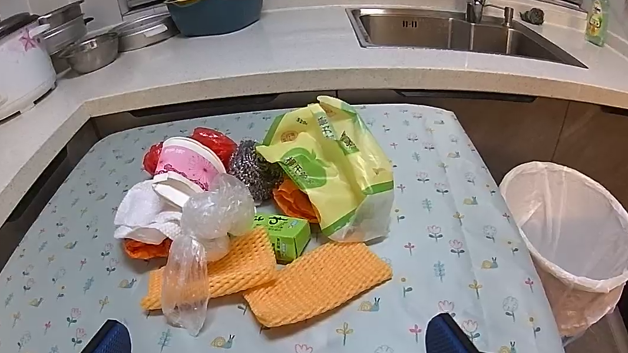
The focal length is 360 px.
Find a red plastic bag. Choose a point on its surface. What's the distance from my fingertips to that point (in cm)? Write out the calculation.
Where the fingertips would meet: pixel (274, 307), depth ≈ 13.1 cm
Red plastic bag: pixel (207, 137), depth ≈ 42.9 cm
Ahead = object depth - fingertip depth = 42.9 - 13.1 = 29.8 cm
Right of the fingertips ≈ -8.2 cm
Down from the fingertips ≈ -12.6 cm
Total distance = √(ahead² + right² + down²) = √(29.8² + (-8.2)² + (-12.6)²) = 33.4 cm
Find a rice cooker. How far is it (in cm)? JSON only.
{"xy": [7, 71], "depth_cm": 60.4}
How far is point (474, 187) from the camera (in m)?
0.406
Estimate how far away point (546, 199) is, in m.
0.481
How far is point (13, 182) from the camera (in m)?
0.462
